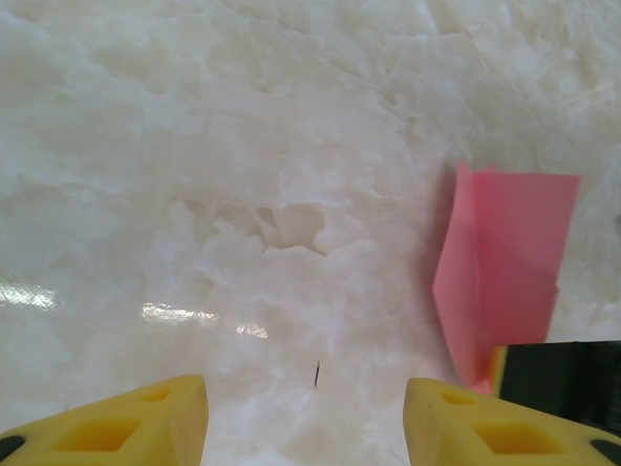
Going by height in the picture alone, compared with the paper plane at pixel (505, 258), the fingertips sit lower.
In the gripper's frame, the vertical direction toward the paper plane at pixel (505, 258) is down.
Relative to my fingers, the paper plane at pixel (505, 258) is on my right.
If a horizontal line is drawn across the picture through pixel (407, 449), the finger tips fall above it.
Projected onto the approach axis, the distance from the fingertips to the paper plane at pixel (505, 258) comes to 16.3 cm.
